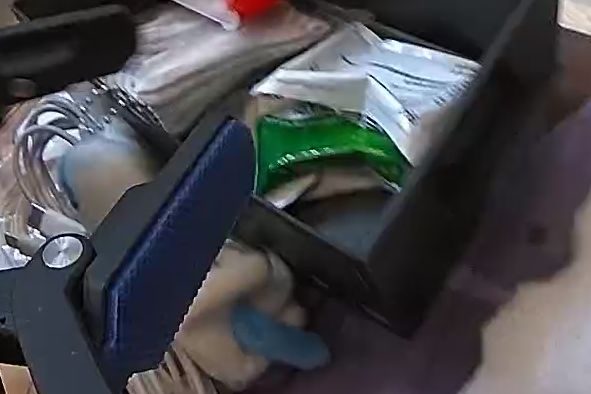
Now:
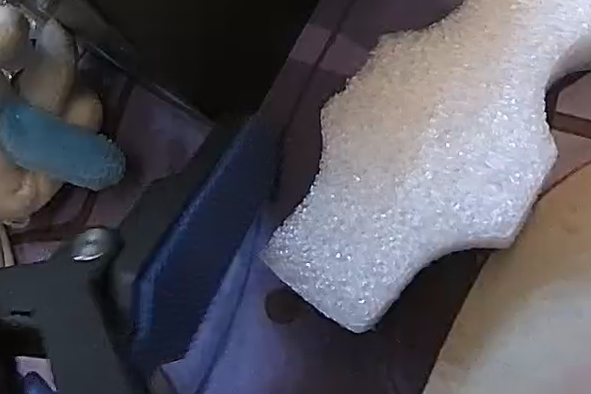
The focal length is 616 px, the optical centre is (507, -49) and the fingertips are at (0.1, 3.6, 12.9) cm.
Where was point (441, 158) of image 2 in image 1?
[556, 357]
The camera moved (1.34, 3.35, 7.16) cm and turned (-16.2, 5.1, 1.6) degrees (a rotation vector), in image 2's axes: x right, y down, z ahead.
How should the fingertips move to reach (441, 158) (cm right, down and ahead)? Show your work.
Match in image 1: (556, 357)
Lens distortion: too large to triangulate
Depth by eye ~ 9.9 cm
Right of the camera ~ -1.1 cm
Down from the camera ~ 3.5 cm
From the fingertips = (right, down, depth) - fingertips = (-1.1, 3.5, 9.9) - (0.1, 3.6, 12.9) = (-1.2, -0.1, -3.0) cm
Between the fingers? maybe
